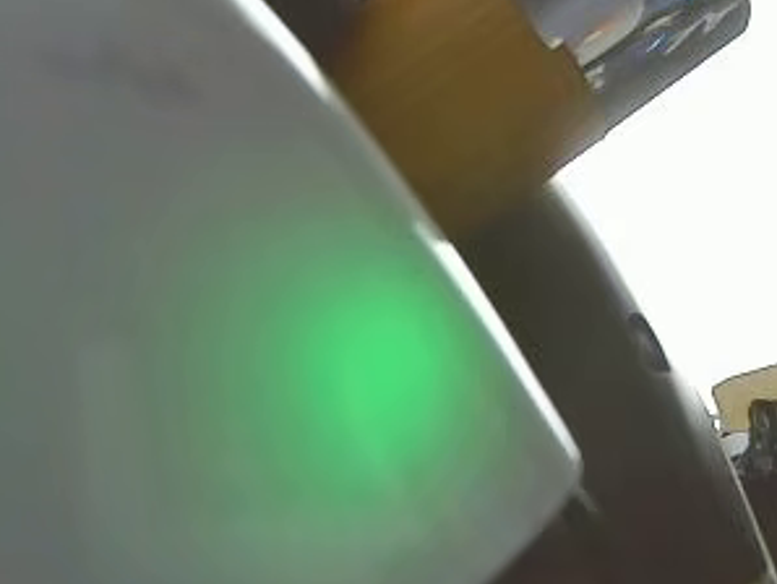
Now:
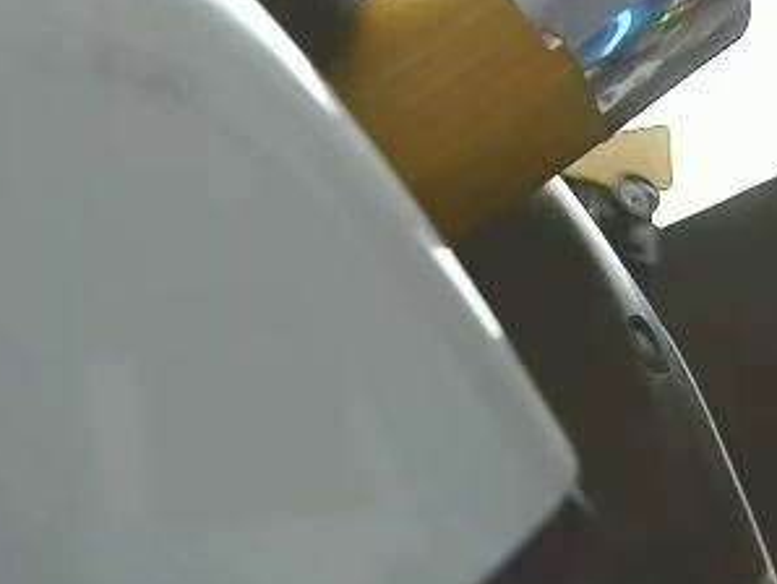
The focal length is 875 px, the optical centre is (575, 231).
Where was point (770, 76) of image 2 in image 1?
out of view
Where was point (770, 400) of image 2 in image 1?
out of view
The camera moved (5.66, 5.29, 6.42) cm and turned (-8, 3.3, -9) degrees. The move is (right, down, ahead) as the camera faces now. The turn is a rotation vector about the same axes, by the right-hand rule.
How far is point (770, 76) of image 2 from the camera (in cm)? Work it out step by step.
Same point in image 1: out of view, so can't triangulate
Depth ≈ 58.0 cm
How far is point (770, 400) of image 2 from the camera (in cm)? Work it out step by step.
Same point in image 1: out of view, so can't triangulate
Depth ≈ 193.0 cm
